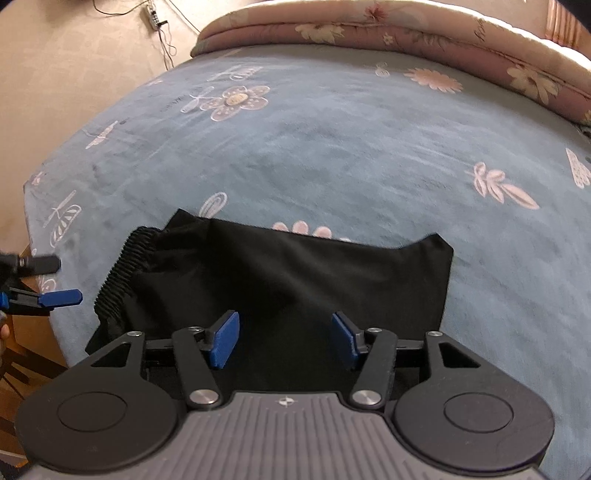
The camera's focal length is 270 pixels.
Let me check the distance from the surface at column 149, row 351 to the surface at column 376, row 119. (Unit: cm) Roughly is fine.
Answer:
The surface at column 376, row 119 lies at a distance from the surface at column 149, row 351 of about 46 cm.
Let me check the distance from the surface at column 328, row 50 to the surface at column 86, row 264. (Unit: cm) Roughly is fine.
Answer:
The surface at column 86, row 264 lies at a distance from the surface at column 328, row 50 of about 87 cm.
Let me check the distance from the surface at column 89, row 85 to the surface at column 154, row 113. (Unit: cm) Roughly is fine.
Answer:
The surface at column 154, row 113 lies at a distance from the surface at column 89, row 85 of about 106 cm.
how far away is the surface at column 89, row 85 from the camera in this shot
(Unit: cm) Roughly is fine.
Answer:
Measured from the camera, the surface at column 89, row 85 is 102 cm away.
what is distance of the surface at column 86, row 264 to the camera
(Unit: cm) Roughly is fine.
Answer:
The surface at column 86, row 264 appears at a camera distance of 34 cm.
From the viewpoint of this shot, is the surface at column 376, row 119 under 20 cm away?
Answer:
no
